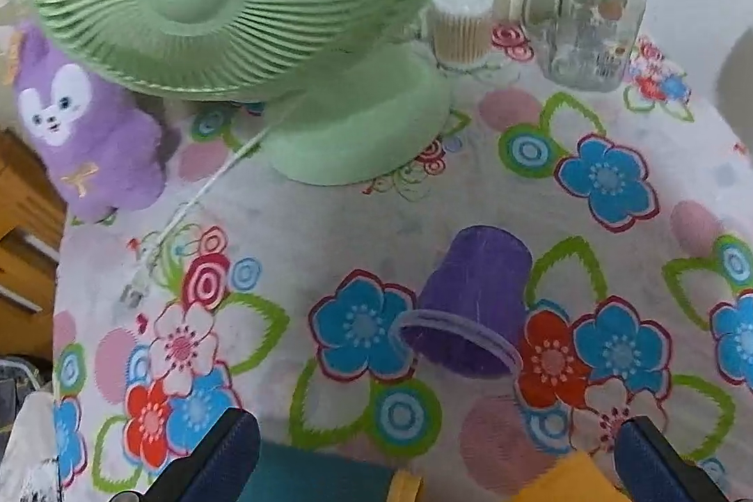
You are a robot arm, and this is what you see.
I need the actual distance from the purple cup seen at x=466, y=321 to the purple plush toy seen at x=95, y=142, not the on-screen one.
Approximately 33.7 cm
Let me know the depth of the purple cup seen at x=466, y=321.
Approximately 20.5 cm
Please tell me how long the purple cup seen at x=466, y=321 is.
Approximately 8.9 cm
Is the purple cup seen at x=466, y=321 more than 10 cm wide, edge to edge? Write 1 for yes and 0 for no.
0
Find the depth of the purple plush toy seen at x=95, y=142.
Approximately 26.1 cm
